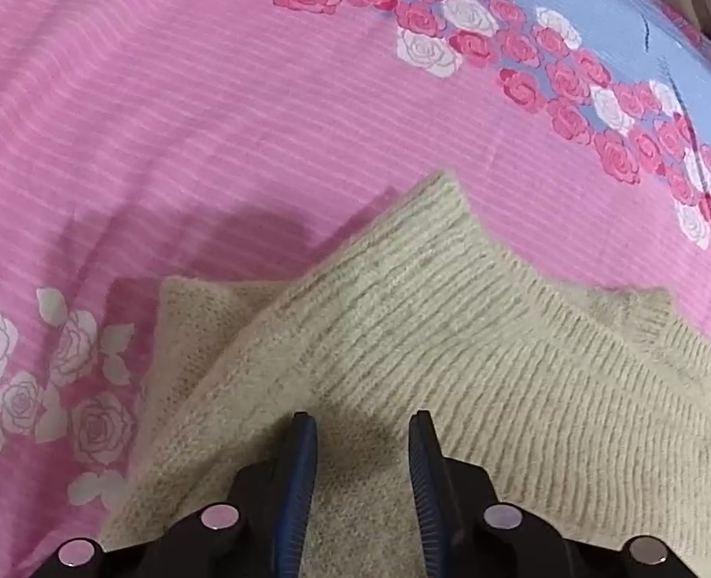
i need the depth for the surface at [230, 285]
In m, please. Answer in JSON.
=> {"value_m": 0.138}
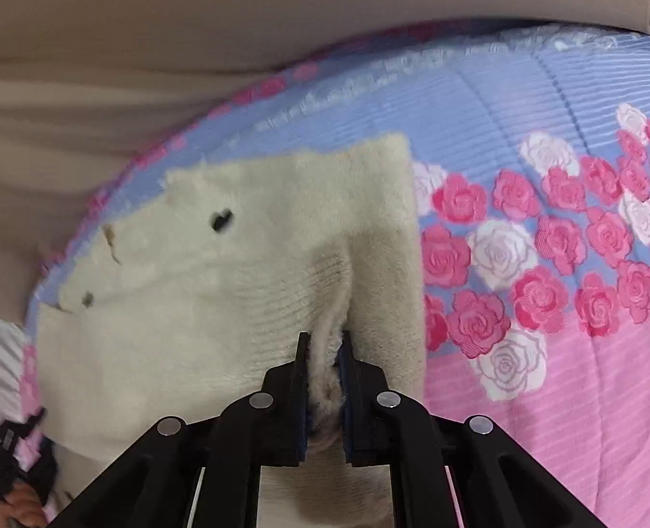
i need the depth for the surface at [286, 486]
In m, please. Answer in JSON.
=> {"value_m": 0.103}
